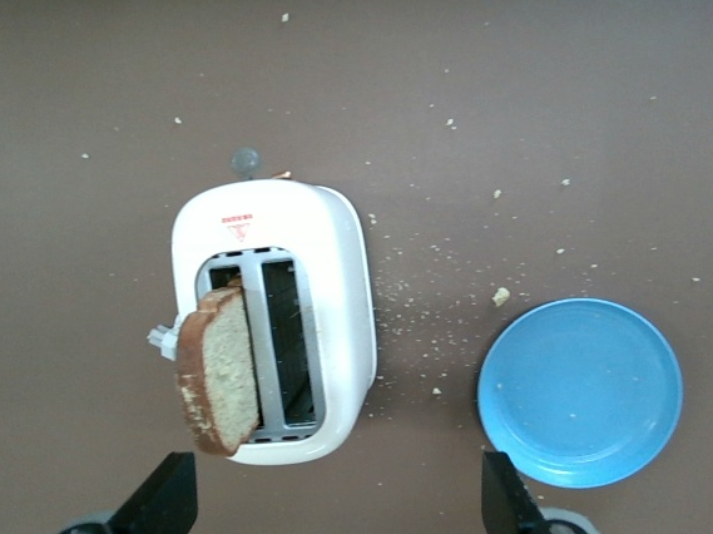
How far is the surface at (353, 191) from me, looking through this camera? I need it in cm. Roughly 50.9 centimetres.
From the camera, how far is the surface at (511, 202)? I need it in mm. About 489 millimetres.
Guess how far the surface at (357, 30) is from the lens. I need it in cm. Around 49.3 centimetres.
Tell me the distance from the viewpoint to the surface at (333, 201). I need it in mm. Approximately 432 millimetres.
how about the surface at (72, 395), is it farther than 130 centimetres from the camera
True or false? False
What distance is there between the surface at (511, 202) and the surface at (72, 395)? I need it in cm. About 54.4 centimetres, straight-line.
